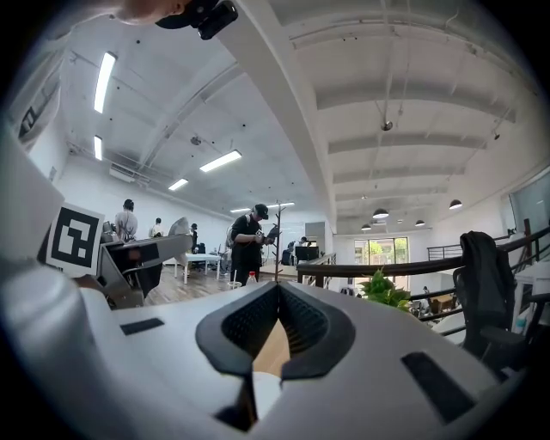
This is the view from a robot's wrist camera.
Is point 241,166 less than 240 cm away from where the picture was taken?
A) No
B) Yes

A)

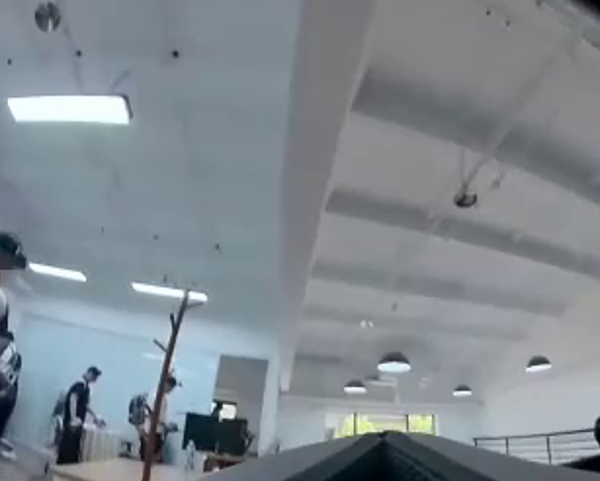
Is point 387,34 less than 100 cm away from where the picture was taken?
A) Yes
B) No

B)

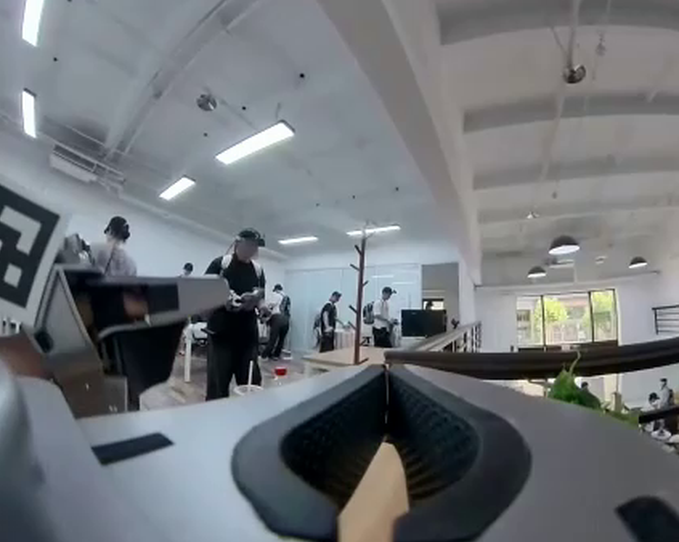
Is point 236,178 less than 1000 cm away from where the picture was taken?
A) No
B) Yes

B)

